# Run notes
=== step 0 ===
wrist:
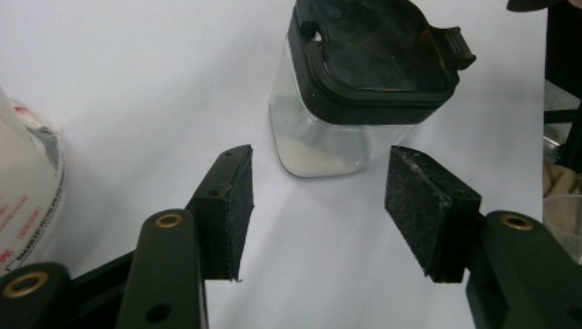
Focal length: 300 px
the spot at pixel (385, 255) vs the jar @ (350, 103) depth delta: 63 mm
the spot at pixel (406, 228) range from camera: 91 mm
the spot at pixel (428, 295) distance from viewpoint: 185 mm
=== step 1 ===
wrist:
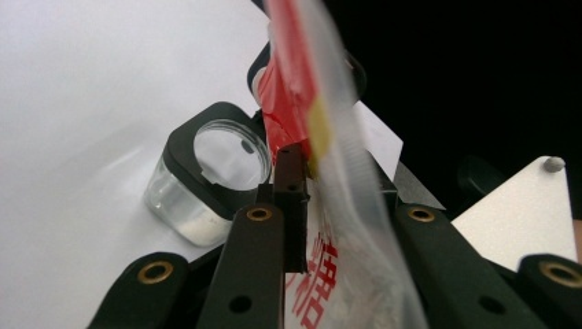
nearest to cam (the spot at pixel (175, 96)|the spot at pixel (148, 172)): the spot at pixel (148, 172)
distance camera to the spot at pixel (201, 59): 345 mm
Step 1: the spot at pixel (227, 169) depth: 294 mm
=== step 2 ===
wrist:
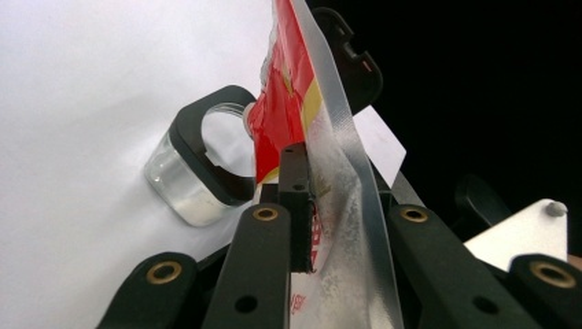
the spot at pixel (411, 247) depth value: 63 mm
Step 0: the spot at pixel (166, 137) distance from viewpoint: 191 mm
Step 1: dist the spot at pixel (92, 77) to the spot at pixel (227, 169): 143 mm
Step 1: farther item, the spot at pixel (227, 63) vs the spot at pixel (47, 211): the spot at pixel (227, 63)
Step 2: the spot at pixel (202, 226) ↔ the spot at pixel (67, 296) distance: 94 mm
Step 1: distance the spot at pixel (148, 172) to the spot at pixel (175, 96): 91 mm
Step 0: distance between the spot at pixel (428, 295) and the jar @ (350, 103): 136 mm
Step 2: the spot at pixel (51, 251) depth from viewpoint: 184 mm
